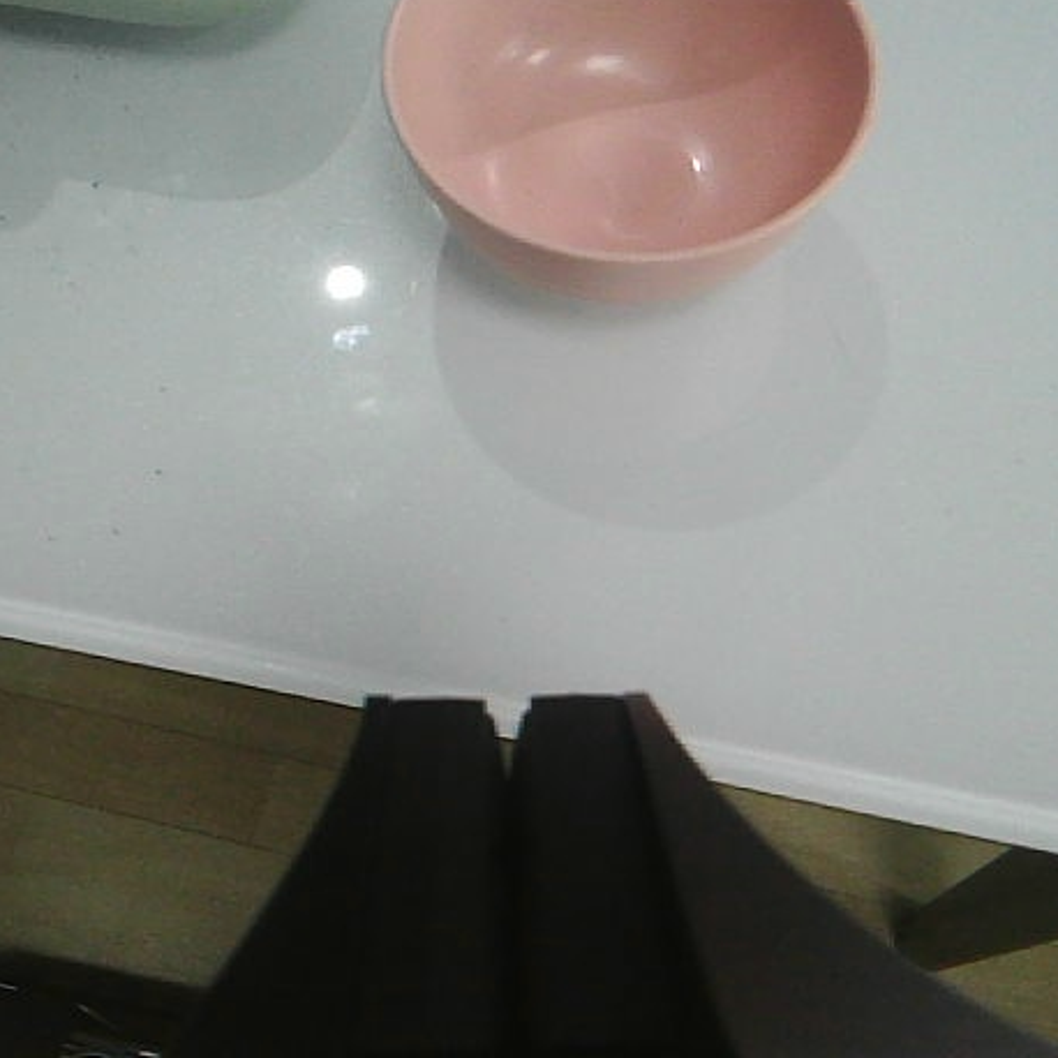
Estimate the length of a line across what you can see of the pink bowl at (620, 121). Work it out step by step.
True size ≈ 12.9 cm
Edges: (396, 125), (865, 125)
Size in the image = 865 − 396 = 469 px
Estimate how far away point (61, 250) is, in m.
0.360
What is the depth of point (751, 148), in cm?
34.4
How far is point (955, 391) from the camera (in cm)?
33.8
